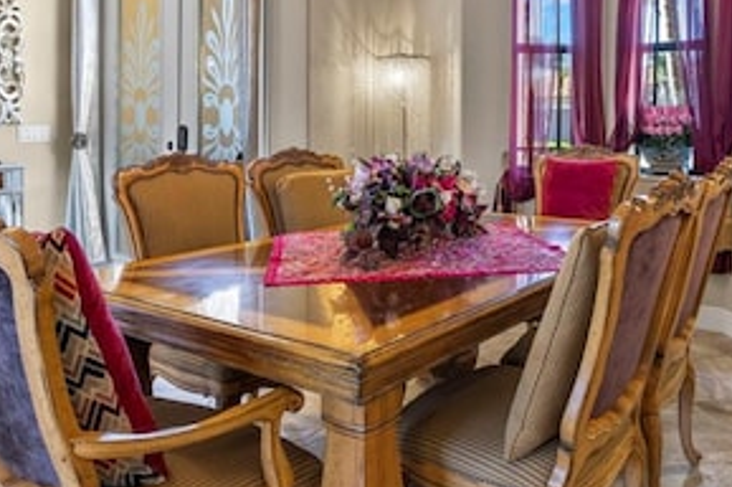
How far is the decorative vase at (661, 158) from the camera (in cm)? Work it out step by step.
Edge pixels: (639, 160), (690, 160)
Actual size ≈ 31.3 cm
Size in the image = 690 − 639 = 51 px
Focal length ≈ 690 px
Distance from the camera = focal length × actual size ÷ size in the image = 690 × 31.3 ÷ 51 = 423.5 cm
